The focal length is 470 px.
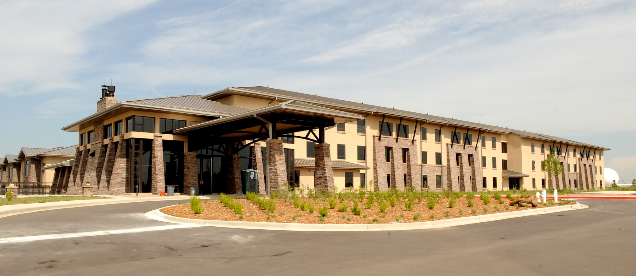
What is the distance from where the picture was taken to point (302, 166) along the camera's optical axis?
38.0 meters

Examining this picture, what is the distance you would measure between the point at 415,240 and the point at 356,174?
32140 mm

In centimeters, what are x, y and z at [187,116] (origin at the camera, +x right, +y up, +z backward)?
(-936, 155, -3409)

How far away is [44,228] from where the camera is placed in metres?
13.0

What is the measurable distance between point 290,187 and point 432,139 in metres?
32.6

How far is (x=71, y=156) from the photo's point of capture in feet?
184

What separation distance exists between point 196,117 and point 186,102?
1.46 m

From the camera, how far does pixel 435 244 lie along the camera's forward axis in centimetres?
1038

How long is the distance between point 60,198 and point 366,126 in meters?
26.3

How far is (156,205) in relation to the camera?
21984 mm

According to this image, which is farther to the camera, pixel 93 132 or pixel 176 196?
pixel 93 132

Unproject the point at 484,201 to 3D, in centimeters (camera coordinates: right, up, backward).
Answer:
(700, -266, -1997)

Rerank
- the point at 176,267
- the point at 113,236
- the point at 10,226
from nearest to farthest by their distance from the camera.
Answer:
1. the point at 176,267
2. the point at 113,236
3. the point at 10,226

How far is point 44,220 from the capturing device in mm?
15312

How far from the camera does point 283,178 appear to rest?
2545 cm

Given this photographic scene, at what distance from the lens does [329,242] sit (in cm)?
1067

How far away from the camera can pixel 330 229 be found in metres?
13.2

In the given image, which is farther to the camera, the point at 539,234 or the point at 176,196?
the point at 176,196

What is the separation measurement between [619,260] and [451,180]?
44.6 meters

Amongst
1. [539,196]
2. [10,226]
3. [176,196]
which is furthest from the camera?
[176,196]

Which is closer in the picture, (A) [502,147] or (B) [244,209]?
(B) [244,209]

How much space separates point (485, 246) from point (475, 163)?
47544 mm

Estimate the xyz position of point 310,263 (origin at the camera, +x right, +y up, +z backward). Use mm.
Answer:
(-121, -2132, -8031)
